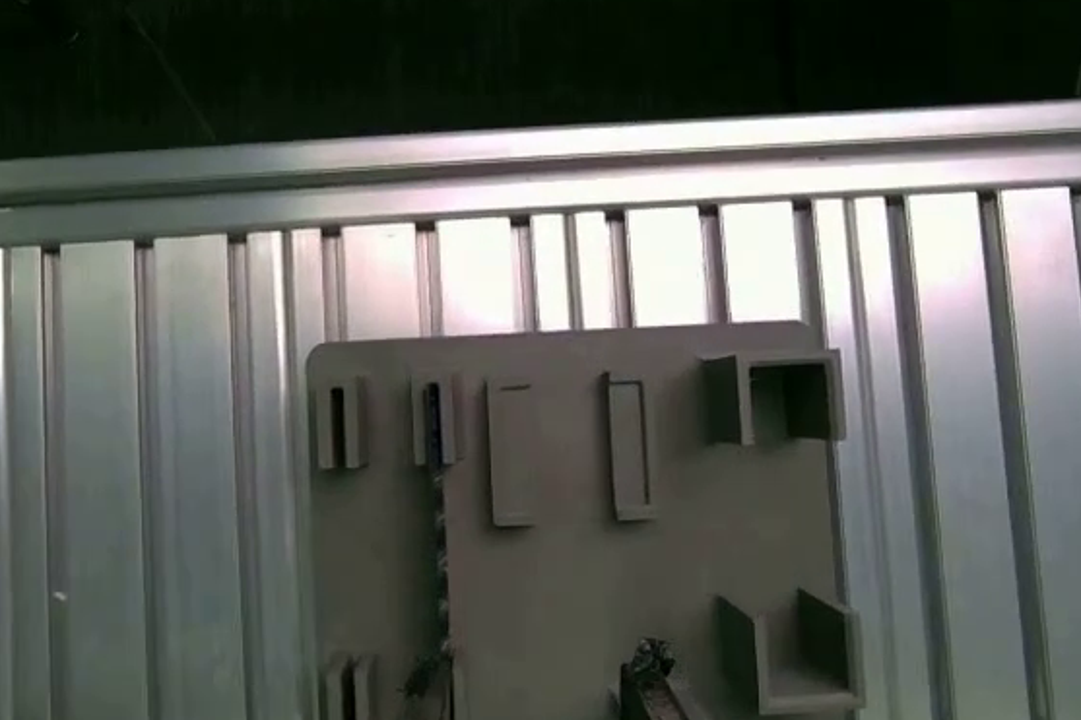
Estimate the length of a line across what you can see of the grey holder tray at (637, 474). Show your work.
Physical size ≈ 20.9 cm
Edge pixels: (315, 575), (835, 545)
Size in the image = √((835 − 315)² + (575 − 545)²) = 521 px
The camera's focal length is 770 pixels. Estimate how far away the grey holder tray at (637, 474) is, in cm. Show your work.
Depth = focal length × physical size ÷ size in the image = 770 × 20.9 ÷ 521 = 30.9 cm
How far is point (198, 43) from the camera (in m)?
1.139
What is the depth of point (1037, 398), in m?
0.319
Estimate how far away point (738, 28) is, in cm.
113.0
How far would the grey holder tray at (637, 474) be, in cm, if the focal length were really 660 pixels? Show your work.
Depth = focal length × physical size ÷ size in the image = 660 × 20.9 ÷ 521 = 26.5 cm
